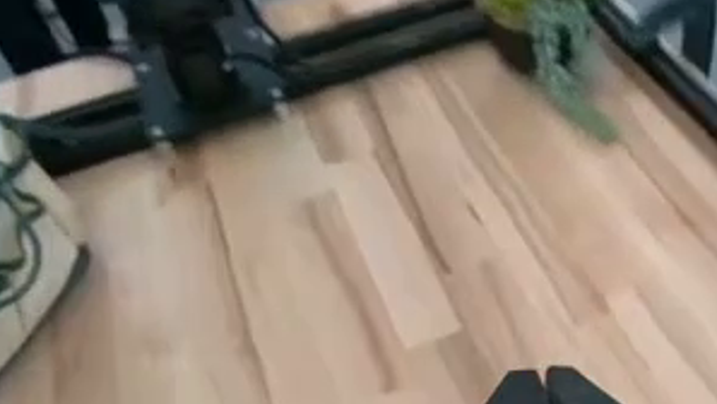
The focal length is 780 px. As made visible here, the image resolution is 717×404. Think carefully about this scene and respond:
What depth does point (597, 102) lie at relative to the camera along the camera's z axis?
661mm

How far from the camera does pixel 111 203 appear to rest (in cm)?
69.0

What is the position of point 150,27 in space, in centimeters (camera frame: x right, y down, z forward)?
(-16.3, -13.8, 66.6)

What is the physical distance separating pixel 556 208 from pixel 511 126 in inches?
4.20

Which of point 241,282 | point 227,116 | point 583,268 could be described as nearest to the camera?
point 583,268

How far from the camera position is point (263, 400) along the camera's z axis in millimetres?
516

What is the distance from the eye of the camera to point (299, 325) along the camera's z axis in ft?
1.821

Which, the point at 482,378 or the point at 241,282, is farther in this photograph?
the point at 241,282

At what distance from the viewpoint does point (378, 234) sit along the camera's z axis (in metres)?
0.603

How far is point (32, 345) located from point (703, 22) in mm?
619

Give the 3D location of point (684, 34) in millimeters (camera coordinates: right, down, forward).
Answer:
(299, -154, 696)

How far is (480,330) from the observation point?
1.701 feet

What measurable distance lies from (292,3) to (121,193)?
0.942ft

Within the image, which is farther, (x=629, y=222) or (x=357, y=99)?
(x=357, y=99)

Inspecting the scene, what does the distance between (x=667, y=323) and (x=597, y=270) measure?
0.211ft

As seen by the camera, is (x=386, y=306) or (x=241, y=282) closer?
(x=386, y=306)

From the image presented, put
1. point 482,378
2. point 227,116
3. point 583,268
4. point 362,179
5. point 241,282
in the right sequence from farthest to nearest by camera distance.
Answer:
point 227,116
point 362,179
point 241,282
point 583,268
point 482,378

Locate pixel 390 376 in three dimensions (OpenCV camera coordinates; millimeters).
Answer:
(22, 115, 509)

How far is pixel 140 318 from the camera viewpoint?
589mm

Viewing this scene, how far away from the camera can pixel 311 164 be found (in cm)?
67.7

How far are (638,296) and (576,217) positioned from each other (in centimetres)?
8.7

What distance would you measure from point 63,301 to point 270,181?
0.183 meters

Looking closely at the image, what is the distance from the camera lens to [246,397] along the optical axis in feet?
1.708
